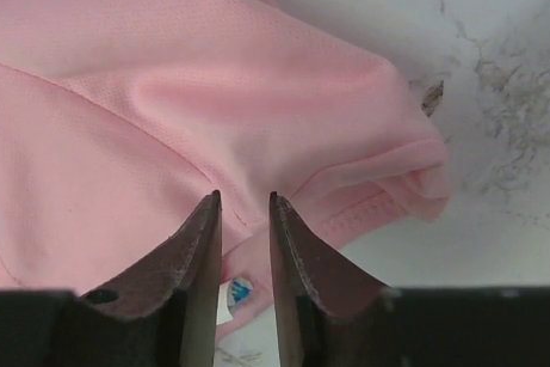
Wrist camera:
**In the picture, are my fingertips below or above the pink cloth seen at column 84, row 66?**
below

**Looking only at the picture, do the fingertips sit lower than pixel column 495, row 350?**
no

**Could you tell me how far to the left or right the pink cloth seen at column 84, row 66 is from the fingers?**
left by 5.8cm

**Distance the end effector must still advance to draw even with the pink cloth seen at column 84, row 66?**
4.9cm

